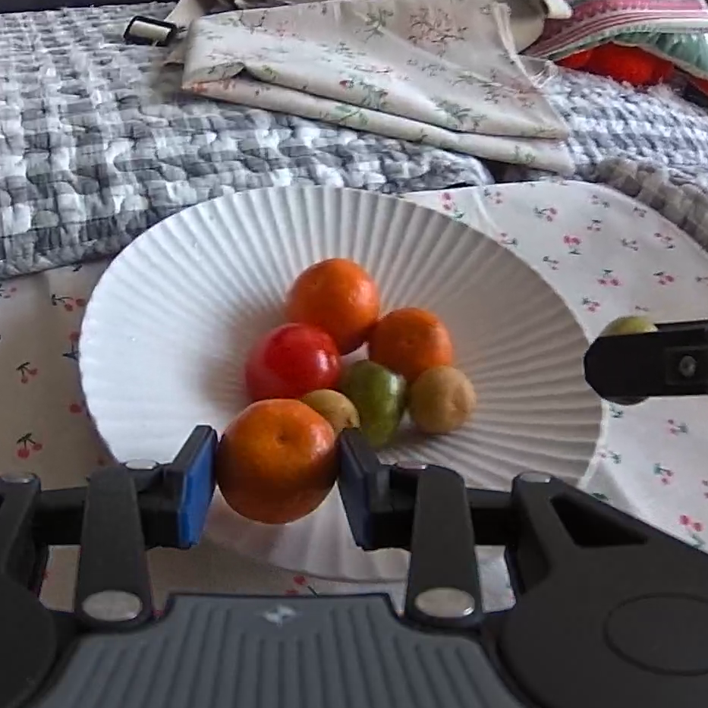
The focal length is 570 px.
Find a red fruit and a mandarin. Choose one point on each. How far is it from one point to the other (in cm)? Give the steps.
Red fruit: pixel (294, 363), depth ~ 21.6 cm
Mandarin: pixel (278, 461), depth ~ 13.4 cm
Gap in the image plane ~ 1.7 cm
Depth gap = 21.6 - 13.4 = 8.2 cm
Straight-line distance = sqrt(gap in the image plane**2 + depth gap**2) = sqrt(1.7**2 + 8.2**2) = 8.4 cm
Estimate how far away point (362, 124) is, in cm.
36.4
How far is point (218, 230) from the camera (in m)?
0.277
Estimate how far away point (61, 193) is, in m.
0.289
